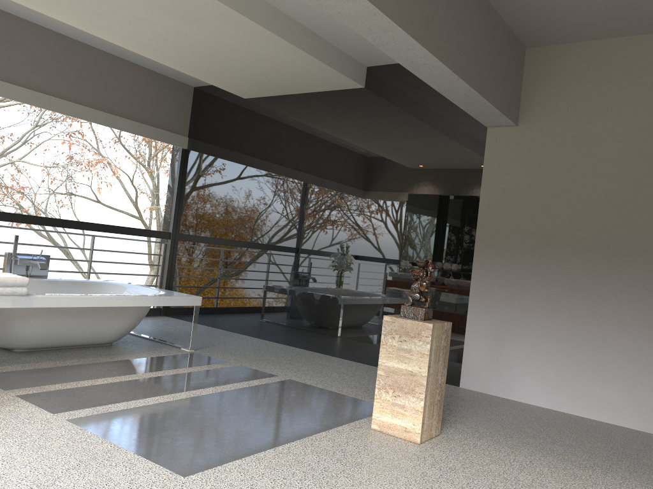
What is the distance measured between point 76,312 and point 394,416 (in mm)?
2680

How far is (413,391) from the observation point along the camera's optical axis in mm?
3295

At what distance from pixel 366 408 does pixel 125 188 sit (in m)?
17.3

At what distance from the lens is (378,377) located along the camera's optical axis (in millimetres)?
3435

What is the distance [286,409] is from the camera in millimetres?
3650

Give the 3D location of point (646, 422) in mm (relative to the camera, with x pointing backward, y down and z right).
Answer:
(-4138, 1346, 2340)

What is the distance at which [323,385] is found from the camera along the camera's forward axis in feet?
14.6

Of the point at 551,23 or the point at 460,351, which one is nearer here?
the point at 551,23

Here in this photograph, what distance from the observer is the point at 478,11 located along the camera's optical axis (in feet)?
13.1

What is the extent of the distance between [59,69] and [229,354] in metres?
3.48

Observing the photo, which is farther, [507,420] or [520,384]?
[520,384]

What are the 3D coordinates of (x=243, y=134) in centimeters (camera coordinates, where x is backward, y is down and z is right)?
(-677, -125, -100)

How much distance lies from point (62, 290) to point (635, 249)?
495 cm

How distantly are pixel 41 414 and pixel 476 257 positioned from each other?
11.6ft

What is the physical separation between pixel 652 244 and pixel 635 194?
15.8 inches

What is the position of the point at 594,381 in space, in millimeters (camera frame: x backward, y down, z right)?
(-4361, 1103, 2063)

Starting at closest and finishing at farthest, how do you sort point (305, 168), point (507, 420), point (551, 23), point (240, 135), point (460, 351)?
point (507, 420), point (551, 23), point (460, 351), point (305, 168), point (240, 135)

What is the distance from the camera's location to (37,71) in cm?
573

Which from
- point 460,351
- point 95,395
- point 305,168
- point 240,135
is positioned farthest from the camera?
point 240,135

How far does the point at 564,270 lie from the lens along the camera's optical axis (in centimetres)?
455

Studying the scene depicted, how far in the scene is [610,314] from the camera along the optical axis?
14.2ft

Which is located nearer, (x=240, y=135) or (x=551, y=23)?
(x=551, y=23)

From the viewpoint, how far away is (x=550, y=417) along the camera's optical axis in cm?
425
